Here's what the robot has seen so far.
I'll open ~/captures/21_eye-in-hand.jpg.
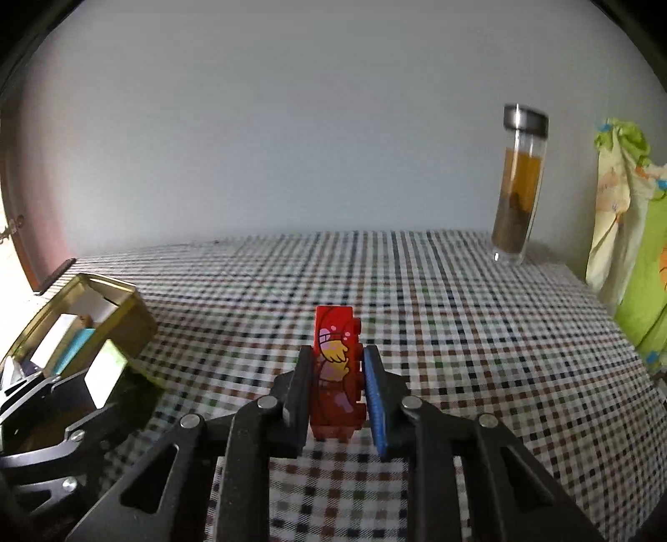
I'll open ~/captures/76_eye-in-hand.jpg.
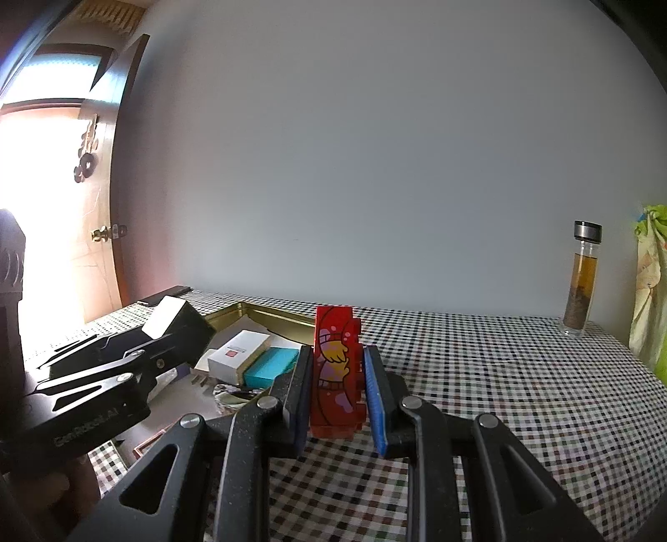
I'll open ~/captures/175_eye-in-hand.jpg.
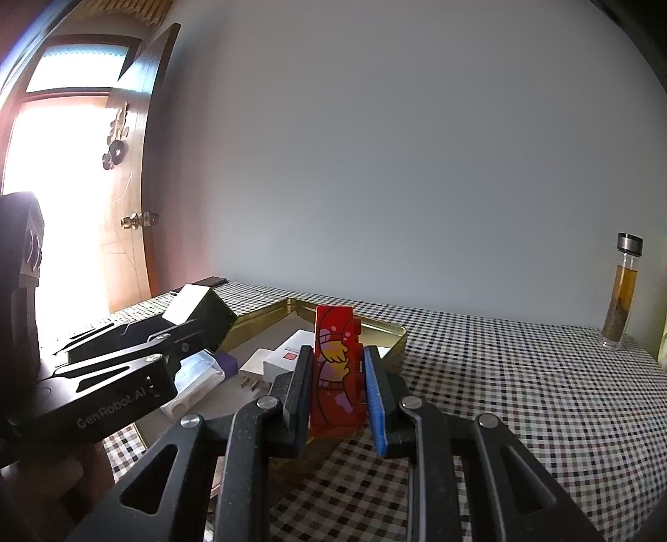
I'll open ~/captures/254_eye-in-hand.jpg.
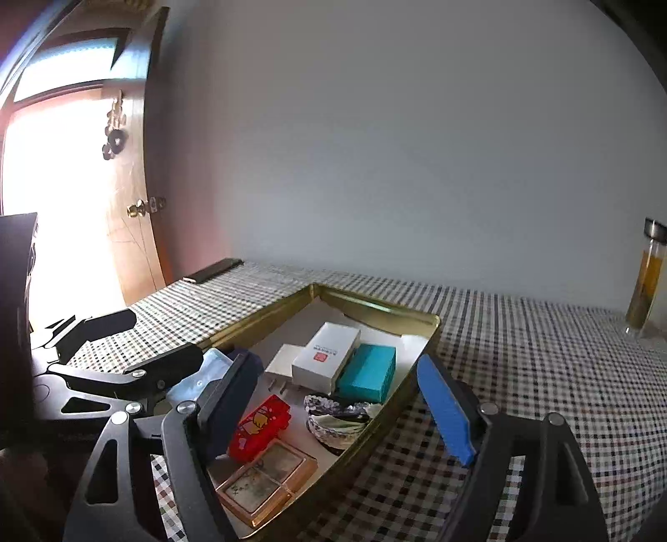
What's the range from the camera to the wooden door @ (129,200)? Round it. 0.74 meters
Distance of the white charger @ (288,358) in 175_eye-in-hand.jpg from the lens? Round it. 0.24 meters
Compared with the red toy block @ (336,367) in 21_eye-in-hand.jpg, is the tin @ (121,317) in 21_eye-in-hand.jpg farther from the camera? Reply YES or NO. YES
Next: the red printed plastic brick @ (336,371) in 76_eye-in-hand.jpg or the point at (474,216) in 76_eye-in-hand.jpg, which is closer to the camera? the red printed plastic brick @ (336,371) in 76_eye-in-hand.jpg
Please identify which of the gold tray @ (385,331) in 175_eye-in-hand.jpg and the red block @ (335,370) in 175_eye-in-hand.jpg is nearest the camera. the red block
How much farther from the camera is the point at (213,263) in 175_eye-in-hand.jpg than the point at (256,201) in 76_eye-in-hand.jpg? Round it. 0.18 meters
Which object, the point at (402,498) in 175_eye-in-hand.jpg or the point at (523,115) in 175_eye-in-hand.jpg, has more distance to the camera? the point at (523,115) in 175_eye-in-hand.jpg
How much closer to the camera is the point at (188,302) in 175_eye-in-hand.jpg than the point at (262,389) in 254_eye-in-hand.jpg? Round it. 0.10 meters
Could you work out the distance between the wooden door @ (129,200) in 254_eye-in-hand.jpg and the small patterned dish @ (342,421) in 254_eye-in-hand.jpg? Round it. 1.11 meters
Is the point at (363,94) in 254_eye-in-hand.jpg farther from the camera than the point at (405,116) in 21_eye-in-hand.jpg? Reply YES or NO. YES
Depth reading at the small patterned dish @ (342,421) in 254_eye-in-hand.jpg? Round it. 0.17 meters
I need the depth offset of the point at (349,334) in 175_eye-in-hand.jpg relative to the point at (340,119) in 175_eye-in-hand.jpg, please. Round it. -0.36 meters
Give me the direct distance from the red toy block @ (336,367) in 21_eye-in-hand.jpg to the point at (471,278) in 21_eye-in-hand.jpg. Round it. 0.24 meters
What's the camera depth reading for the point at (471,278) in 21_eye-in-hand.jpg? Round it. 0.28 meters
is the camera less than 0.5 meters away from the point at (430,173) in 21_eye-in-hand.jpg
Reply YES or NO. YES
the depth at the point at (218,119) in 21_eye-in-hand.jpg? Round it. 0.30 meters
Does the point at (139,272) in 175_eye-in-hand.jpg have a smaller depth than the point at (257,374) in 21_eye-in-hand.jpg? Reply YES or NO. NO
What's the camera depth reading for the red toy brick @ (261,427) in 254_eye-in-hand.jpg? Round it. 0.17 meters
